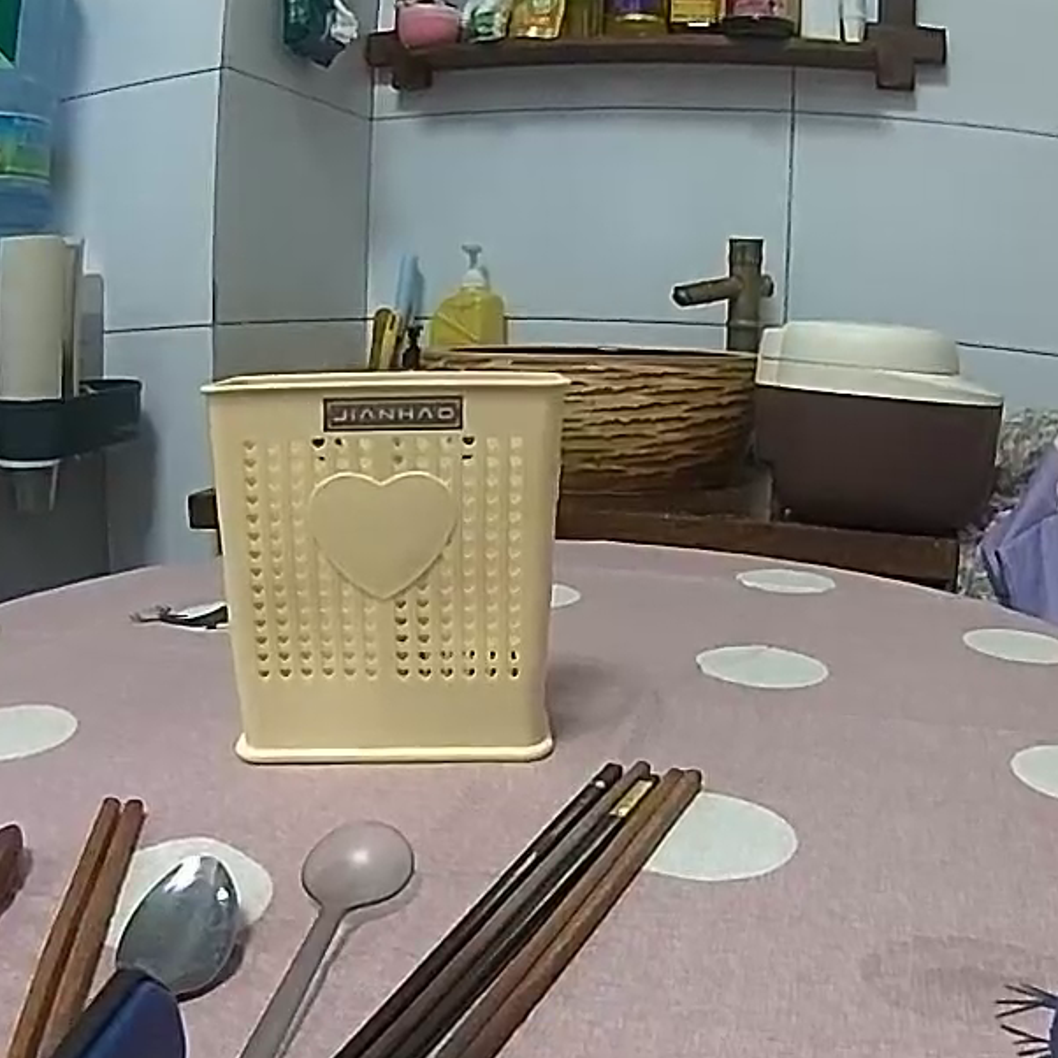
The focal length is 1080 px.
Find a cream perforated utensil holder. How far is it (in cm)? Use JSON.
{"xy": [387, 572], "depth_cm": 41.3}
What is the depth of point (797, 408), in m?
0.936
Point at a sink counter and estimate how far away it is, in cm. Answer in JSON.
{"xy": [612, 410], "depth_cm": 102.4}
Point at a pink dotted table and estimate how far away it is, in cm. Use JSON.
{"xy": [877, 939], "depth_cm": 32.0}
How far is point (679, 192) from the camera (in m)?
1.336
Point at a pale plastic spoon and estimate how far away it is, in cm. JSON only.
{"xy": [306, 992], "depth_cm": 28.3}
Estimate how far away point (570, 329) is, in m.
1.420
